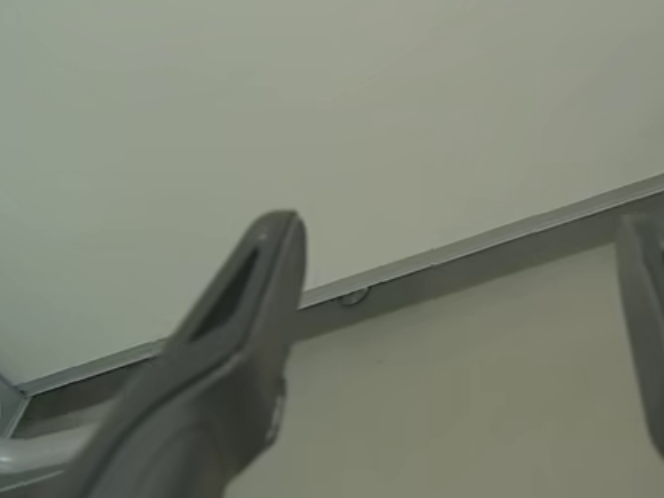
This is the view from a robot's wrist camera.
How far away from the viewer does point x=247, y=268 sit? In centimetres, please. -> 10.0 centimetres
Give an estimate of the distance between point x=247, y=268 and point x=658, y=36. In centimetres, please. -> 63.9 centimetres
How much more remote from the camera is point x=12, y=234 than point x=540, y=460? In centimetres, please. -> 16.7 centimetres
Please identify which of point x=658, y=36 and point x=141, y=322 is nearest the camera. -> Point x=658, y=36
Point x=418, y=172 is how far from the camera? In centimetres, please. -> 74.5 centimetres
So how far away from us is point x=456, y=8 in this picture? In centimetres, please. -> 64.0 centimetres
